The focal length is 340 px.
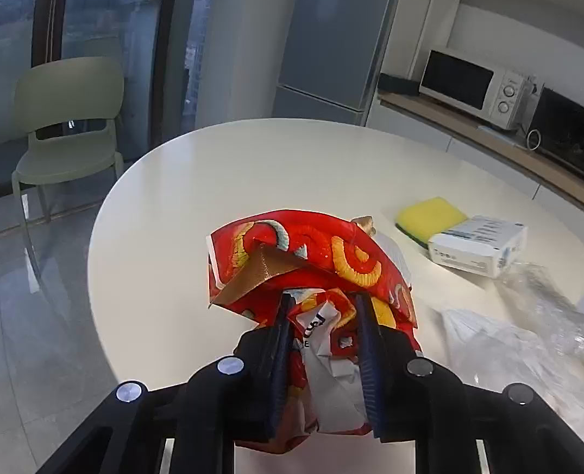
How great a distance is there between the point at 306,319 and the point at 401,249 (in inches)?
9.09

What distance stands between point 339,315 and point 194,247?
0.19 m

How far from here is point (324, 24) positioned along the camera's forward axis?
1172mm

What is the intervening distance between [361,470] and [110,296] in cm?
18.9

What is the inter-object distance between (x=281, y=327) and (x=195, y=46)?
1.94 m

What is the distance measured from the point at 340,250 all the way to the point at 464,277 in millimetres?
229

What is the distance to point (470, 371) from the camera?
0.19m

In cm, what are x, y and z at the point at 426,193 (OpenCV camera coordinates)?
(18.8, -6.0, 43.9)

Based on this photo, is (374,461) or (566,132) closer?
(374,461)

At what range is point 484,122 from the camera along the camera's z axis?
1075mm

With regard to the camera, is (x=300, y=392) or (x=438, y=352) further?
(x=438, y=352)

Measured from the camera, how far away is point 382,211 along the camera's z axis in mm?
372

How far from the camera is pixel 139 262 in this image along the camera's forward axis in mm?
239

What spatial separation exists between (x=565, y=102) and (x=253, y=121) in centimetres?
102.5

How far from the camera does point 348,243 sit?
12.1 cm

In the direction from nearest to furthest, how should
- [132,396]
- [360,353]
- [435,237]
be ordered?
1. [132,396]
2. [360,353]
3. [435,237]

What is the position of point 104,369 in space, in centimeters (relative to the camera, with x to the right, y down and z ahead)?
(-54.1, 37.8, 79.2)

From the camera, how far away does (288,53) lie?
1.34 metres

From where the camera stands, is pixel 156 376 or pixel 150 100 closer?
pixel 156 376

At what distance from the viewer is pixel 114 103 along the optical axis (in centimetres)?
107.3

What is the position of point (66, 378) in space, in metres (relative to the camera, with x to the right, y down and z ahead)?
(-0.652, 0.405, 0.729)

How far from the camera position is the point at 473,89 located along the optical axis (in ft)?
3.35

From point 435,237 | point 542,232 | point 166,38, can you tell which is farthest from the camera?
point 166,38
